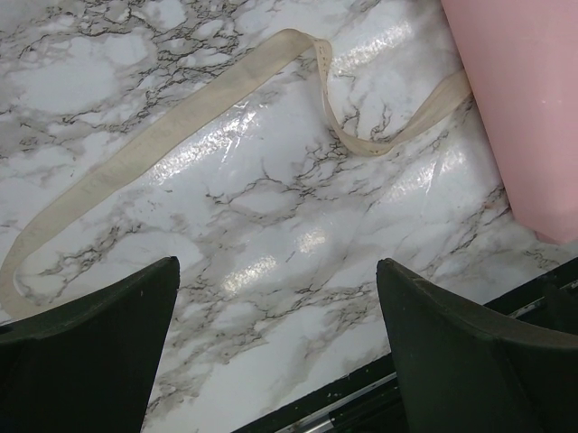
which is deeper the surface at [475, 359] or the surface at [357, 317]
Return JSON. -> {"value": "surface at [357, 317]"}
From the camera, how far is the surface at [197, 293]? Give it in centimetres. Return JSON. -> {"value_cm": 32.1}
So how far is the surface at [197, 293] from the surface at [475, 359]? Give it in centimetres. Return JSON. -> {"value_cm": 28.1}
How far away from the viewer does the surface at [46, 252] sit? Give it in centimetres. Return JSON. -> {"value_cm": 30.3}
